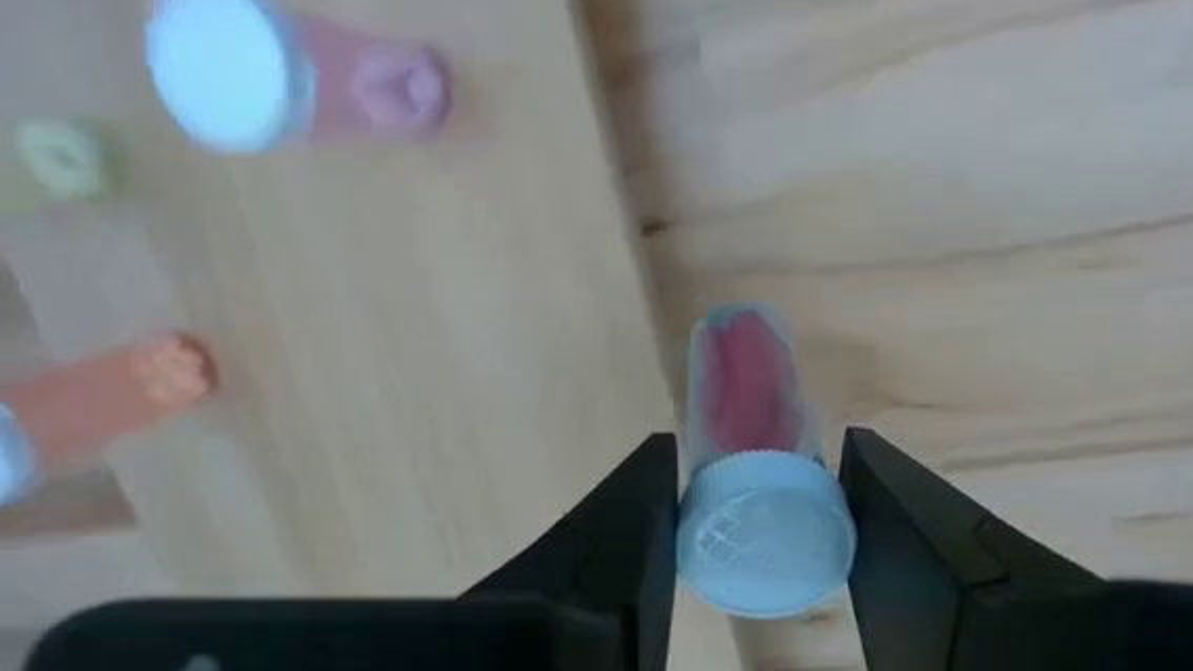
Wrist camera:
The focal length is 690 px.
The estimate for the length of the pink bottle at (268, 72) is 6.3 centimetres.
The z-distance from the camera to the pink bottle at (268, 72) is 11.4 centimetres.
